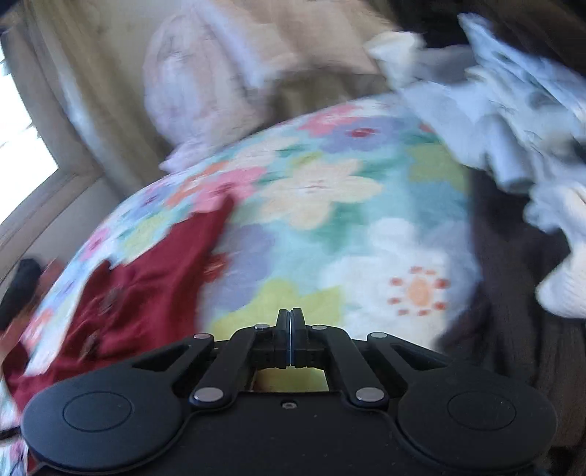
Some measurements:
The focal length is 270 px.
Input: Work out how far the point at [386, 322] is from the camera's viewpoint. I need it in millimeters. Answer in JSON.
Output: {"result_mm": 170}
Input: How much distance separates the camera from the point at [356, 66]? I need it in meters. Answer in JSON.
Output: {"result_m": 0.630}
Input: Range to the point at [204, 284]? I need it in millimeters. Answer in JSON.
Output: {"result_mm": 280}
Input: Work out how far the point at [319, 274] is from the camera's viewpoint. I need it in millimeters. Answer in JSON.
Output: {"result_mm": 228}
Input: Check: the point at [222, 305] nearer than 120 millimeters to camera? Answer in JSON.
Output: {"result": false}
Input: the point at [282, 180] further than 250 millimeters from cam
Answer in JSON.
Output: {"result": true}
